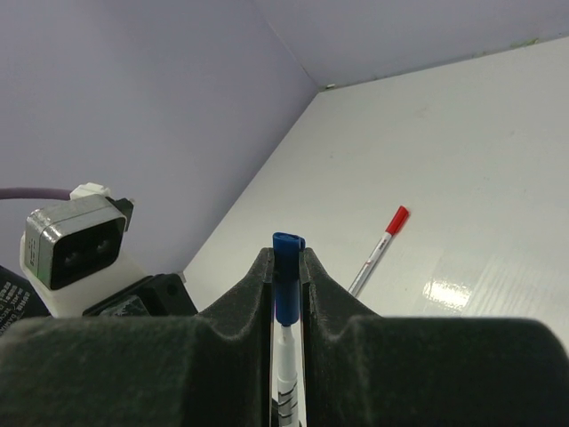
Q1. Tell me the distance from the viewpoint to the point at 428,55. Use m. Round it. Leave out the unit.
A1. 0.65

Q2. Let me know the depth of the point at 98,136. Use m. Round it. Leave out the unit.
A2. 0.67

Q3. Could you tell me how far apart the point at 440,258 and the point at 495,152 really are in m? Round it. Leave out the unit.
A3. 0.15

Q4. Given the point at 463,218 and the point at 536,221, return the one farther from the camera.
A4. point at 463,218

Q5. please estimate depth for the point at 495,152
Use m. Round it. Leave out the unit.
A5. 0.42

Q6. Is the camera more than 0.2 m away from the point at 440,258?
A6. Yes.

Q7. What's the depth to the point at 434,285 in m? Round it. Leave out the unit.
A7. 0.37

